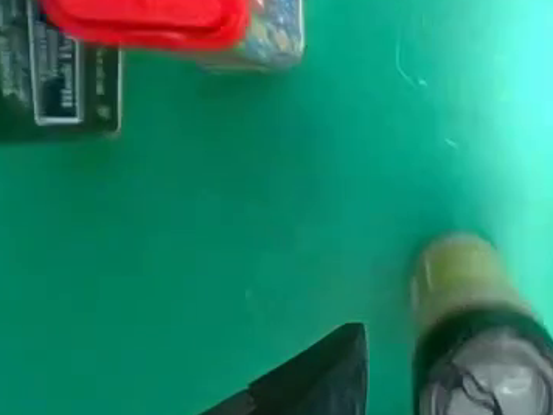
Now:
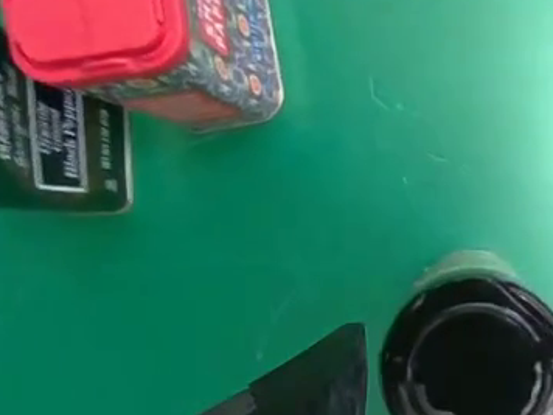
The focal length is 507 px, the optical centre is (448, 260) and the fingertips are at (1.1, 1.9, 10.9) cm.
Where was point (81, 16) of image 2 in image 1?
out of view
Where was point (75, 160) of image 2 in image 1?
[71, 87]
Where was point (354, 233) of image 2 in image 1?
[354, 202]
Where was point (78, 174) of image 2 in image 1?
[74, 103]
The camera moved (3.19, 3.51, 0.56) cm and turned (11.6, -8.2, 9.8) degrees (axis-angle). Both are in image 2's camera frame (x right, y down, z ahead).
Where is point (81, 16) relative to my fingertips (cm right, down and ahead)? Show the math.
Same point in image 1: out of view, so can't triangulate
Estimated depth ≈ 12.9 cm
Right of the camera ≈ -9.5 cm
Down from the camera ≈ -6.3 cm
Offset = (right, down, depth) - fingertips = (-9.5, -6.3, 12.9) - (1.1, 1.9, 10.9) = (-10.6, -8.2, 2.0) cm
Would the fingertips close on that exact spot? no
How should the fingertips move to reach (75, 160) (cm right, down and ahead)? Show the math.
Same point in image 1: (71, 87)
Lens distortion: small
Corrected for the turn = (71, 87) rotated by (-11.6, 8.2, -9.8) degrees = (171, 257)
Parallax in y = 257 - 160 = 97 px
Pixels from centre = 257 - 260 = -3 px
Depth = (focal length · move down - pixels from centre · move ahead) / parallax = (507 · 3.51 - (-3) · 0.56) / 97 = (1779.57 - (-1.68)) / 97 = 1781.25 / 97 = 18.4 cm
Right of the camera ≈ -13.7 cm
Down from the camera ≈ -3.7 cm
Offset = (right, down, depth) - fingertips = (-13.7, -3.7, 18.4) - (1.1, 1.9, 10.9) = (-14.8, -5.6, 7.5) cm
Would the fingertips close on that exact spot? no
